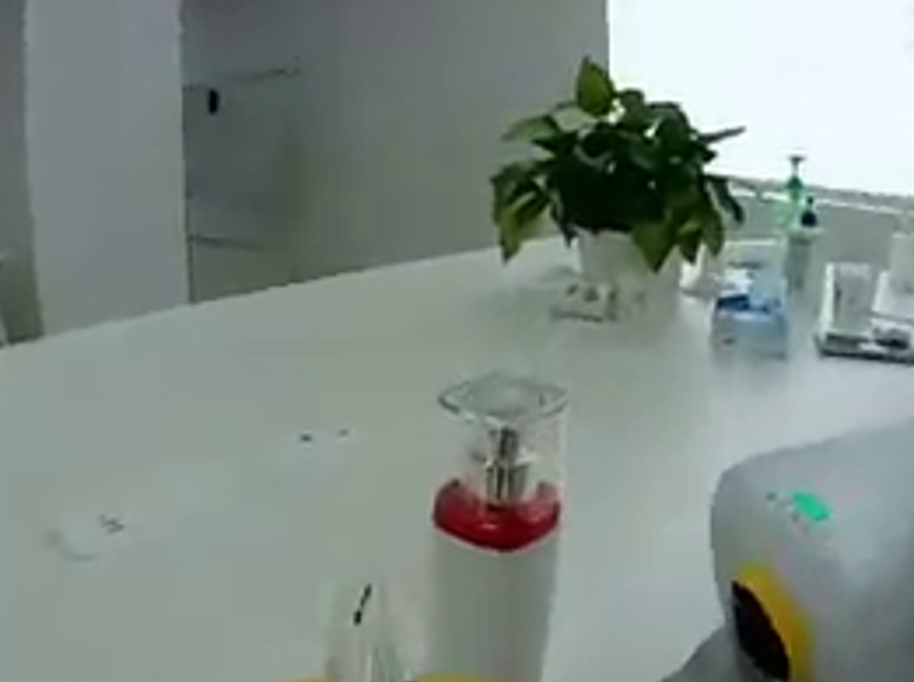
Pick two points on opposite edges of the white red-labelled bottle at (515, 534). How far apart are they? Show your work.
Physical size ~ 4.2 cm
Opposite edges: (436, 529), (559, 538)
Apparent size = sqrt((559 - 436)**2 + (538 - 529)**2) = 123 px
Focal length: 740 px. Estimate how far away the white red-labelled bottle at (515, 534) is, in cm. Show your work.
Depth = focal length * physical size / apparent size = 740 * 4.2 / 123 = 25.3 cm
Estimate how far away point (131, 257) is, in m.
2.853
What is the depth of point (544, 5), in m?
2.352
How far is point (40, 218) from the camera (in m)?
2.544
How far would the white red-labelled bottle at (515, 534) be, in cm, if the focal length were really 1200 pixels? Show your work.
Depth = focal length * physical size / apparent size = 1200 * 4.2 / 123 = 41.0 cm
